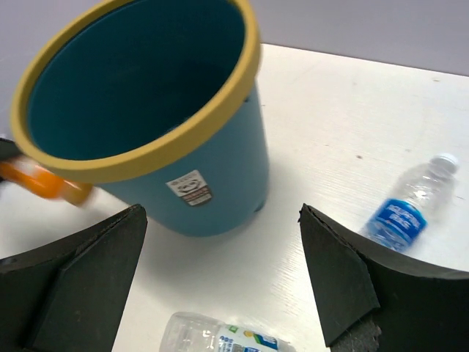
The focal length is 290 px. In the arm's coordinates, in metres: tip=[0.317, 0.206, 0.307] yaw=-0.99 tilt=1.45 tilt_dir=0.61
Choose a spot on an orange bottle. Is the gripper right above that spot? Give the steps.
Orange bottle: pixel (22, 170)
Going straight down, the gripper lands at: (282, 302)
Error right in the picture ≈ -0.300 m
Error up in the picture ≈ 0.136 m
Picture right, in the arm's axes = (cos(yaw), sin(yaw)) = (cos(-0.99), sin(-0.99)) = (0.549, -0.836)
Picture up, in the arm's axes = (-sin(yaw), cos(yaw)) = (0.836, 0.549)
Move = error right · picture right + error up · picture up = -0.300 · (0.549, -0.836) + 0.136 · (0.836, 0.549) = (-0.051, 0.325) m
Goal = tip + move = (0.317, 0.206) + (-0.051, 0.325) = (0.266, 0.531) m
Distance to move = √((-0.051)² + 0.325²) = 0.329 m
Lined up (within 0.02 m)? 0.329 ≥ 0.02, so no
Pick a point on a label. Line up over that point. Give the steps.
Label: pixel (189, 187)
Going straight down, the gripper lands at: (282, 302)
Error right in the picture ≈ -0.063 m
Error up in the picture ≈ 0.077 m
Picture right, in the arm's axes = (cos(yaw), sin(yaw)) = (cos(-0.99), sin(-0.99)) = (0.549, -0.836)
Picture up, in the arm's axes = (-sin(yaw), cos(yaw)) = (0.836, 0.549)
Move = error right · picture right + error up · picture up = -0.063 · (0.549, -0.836) + 0.077 · (0.836, 0.549) = (0.030, 0.095) m
Goal = tip + move = (0.317, 0.206) + (0.030, 0.095) = (0.347, 0.301) m
Distance to move = √(0.030² + 0.095²) = 0.100 m
Lined up before moving (within 0.02 m)? 0.100 ≥ 0.02, so no
